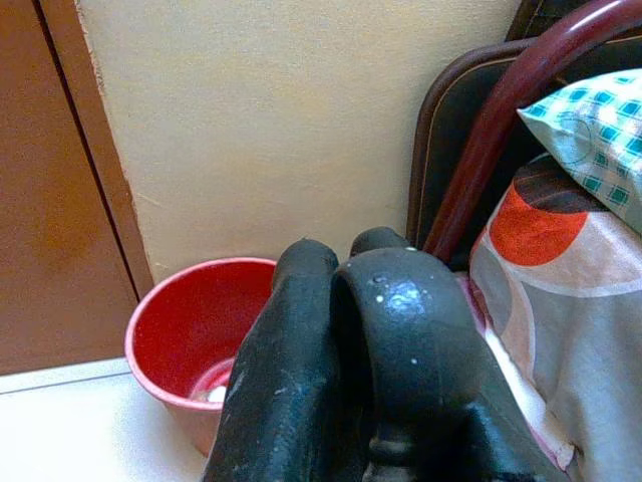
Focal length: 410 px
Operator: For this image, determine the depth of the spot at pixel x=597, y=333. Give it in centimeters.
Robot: The spot at pixel x=597, y=333 sits about 40.9 centimeters away.
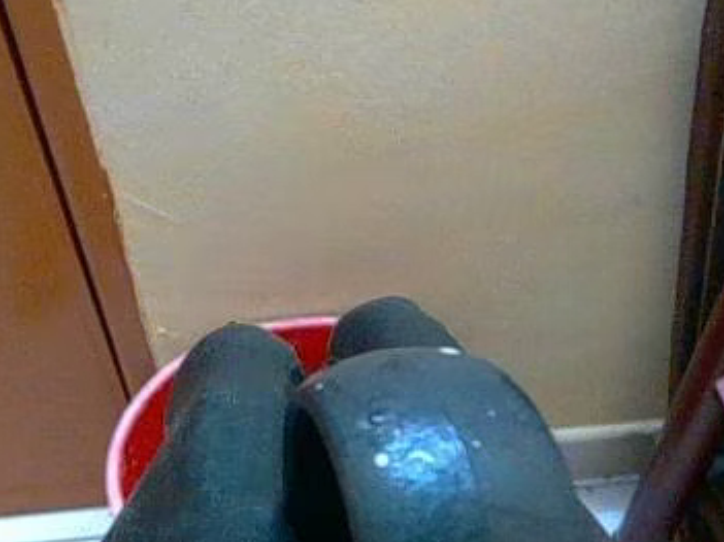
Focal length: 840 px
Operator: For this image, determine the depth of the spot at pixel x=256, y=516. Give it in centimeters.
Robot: The spot at pixel x=256, y=516 sits about 6.1 centimeters away.
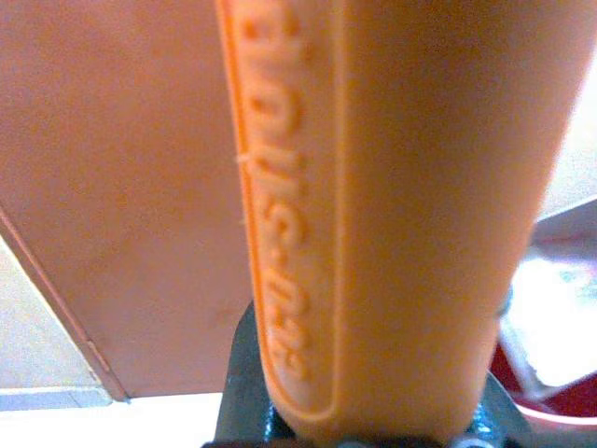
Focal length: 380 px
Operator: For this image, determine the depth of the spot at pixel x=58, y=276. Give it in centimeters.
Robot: The spot at pixel x=58, y=276 sits about 86.9 centimeters away.
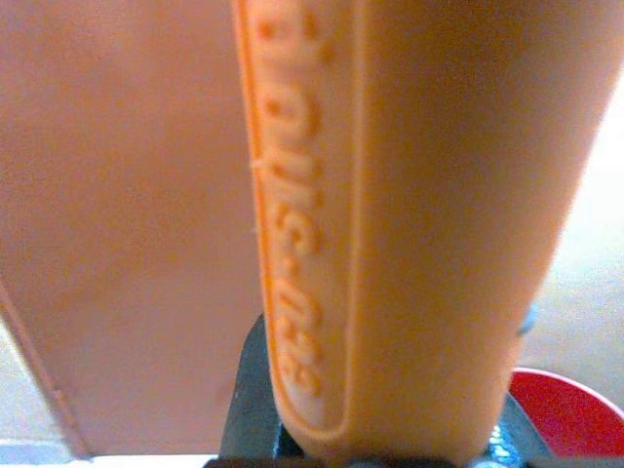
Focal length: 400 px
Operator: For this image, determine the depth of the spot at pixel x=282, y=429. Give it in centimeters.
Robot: The spot at pixel x=282, y=429 sits about 6.9 centimeters away.
